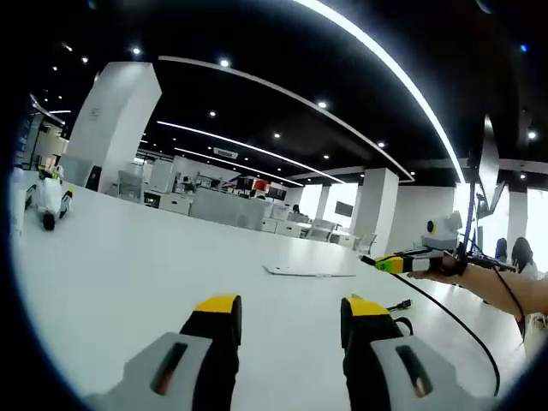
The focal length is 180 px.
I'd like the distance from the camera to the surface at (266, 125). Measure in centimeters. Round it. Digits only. 399
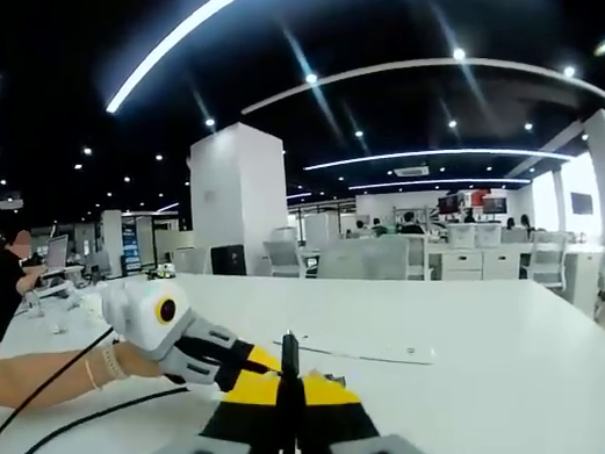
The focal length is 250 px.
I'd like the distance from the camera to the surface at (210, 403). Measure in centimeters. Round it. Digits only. 23
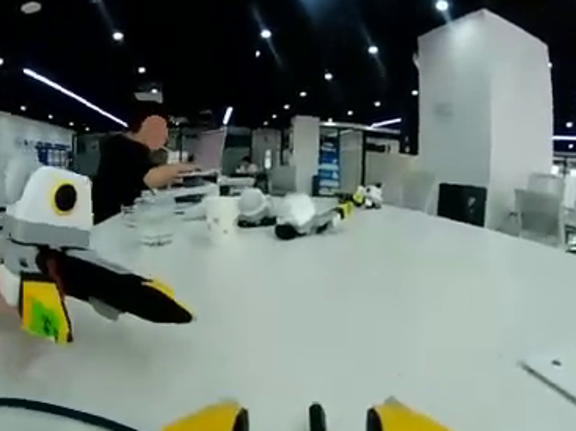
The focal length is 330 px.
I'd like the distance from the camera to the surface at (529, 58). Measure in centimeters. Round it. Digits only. 231
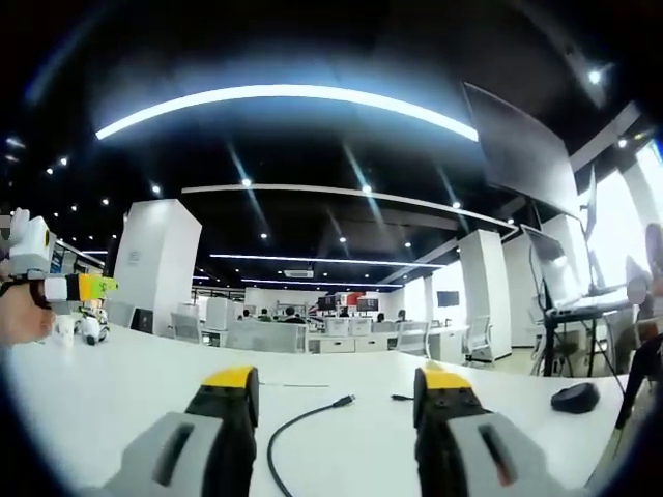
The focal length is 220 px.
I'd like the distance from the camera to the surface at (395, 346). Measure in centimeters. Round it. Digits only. 269
